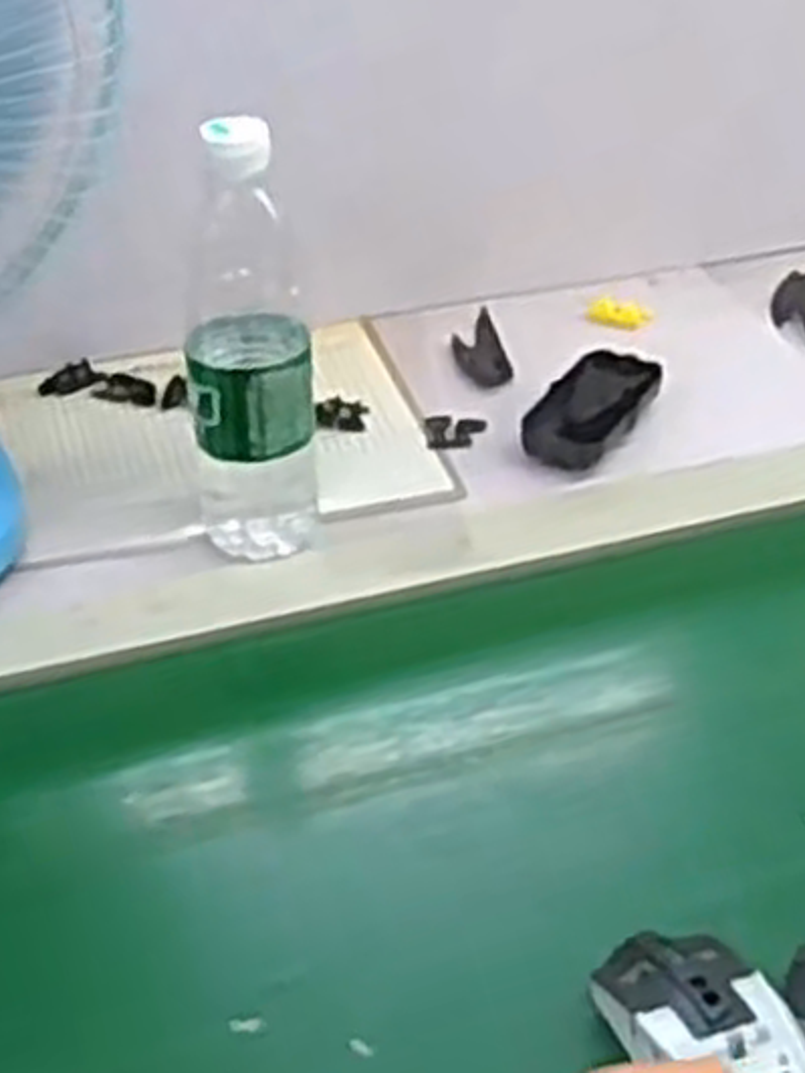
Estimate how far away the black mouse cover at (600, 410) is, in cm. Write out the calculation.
Edges: (638, 355), (540, 463)
True span ≈ 8.5 cm
Span in the image = √((638 - 540)² + (463 - 355)²) = 146 px
Focal length ≈ 1470 px
Depth = focal length · true span / span in the image = 1470 · 8.5 / 146 = 85.6 cm
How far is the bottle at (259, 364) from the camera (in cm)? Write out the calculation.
Edges: (227, 115), (265, 560)
True span ≈ 22.7 cm
Span in the image = √((265 - 227)² + (560 - 115)²) = 447 px
Depth = focal length · true span / span in the image = 1470 · 22.7 / 447 = 74.7 cm
